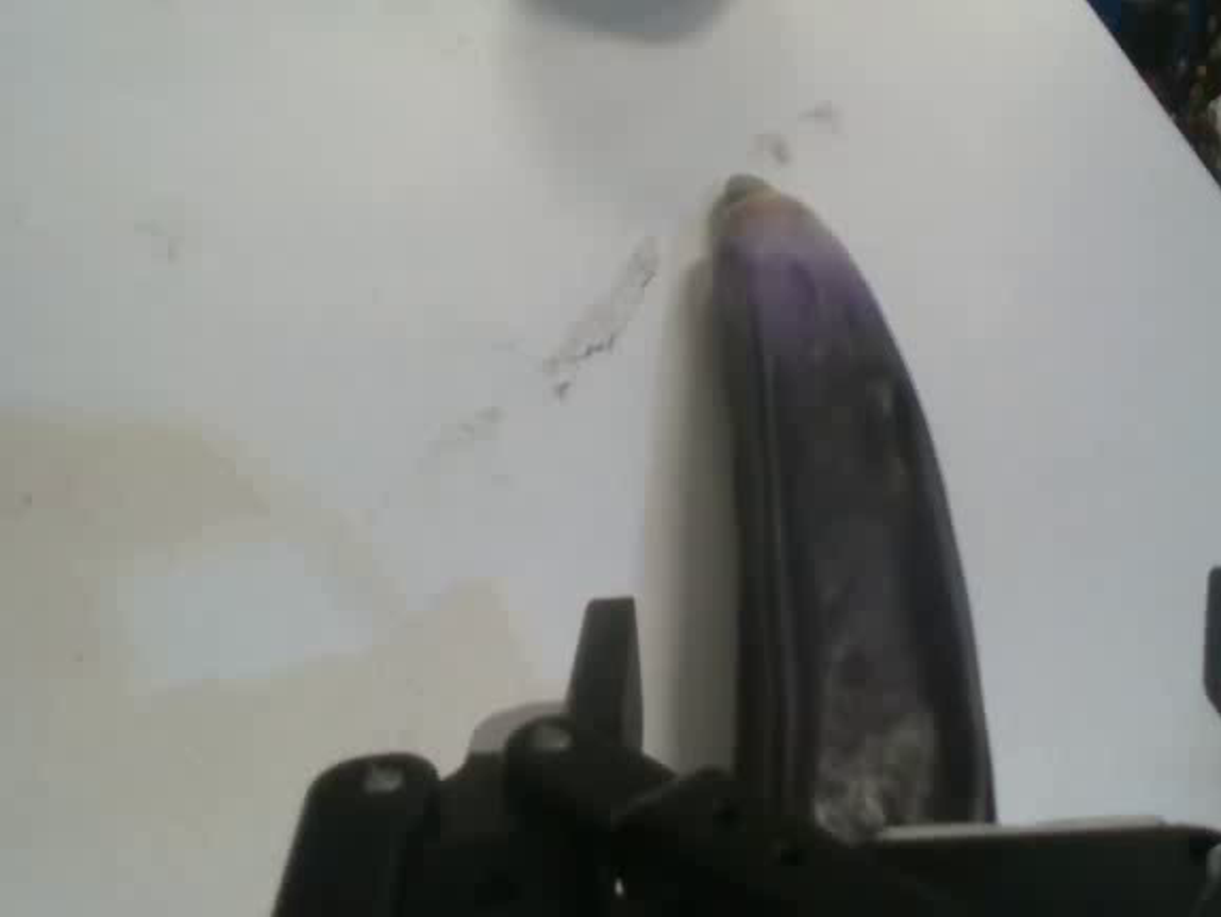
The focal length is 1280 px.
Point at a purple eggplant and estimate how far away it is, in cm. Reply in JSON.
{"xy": [860, 724], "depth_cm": 20.3}
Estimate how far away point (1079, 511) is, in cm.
27.7
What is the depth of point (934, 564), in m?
0.22
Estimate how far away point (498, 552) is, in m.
0.24
